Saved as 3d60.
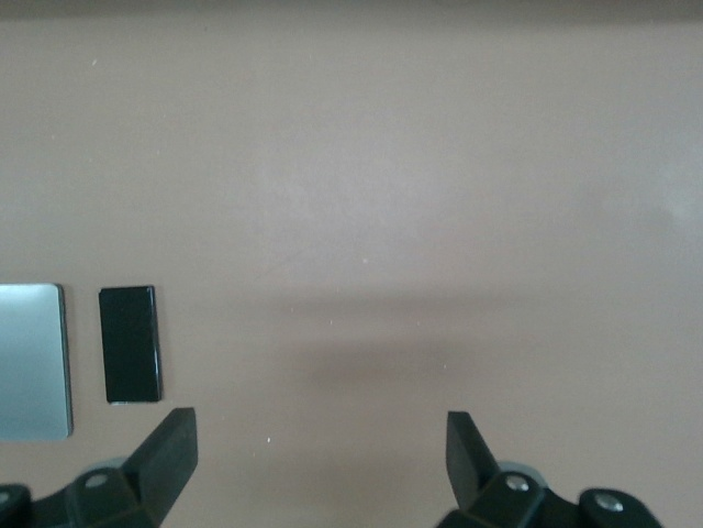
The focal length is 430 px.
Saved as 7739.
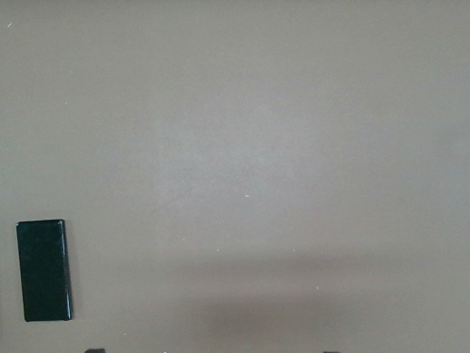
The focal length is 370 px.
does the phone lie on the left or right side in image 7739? left
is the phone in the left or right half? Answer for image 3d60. left
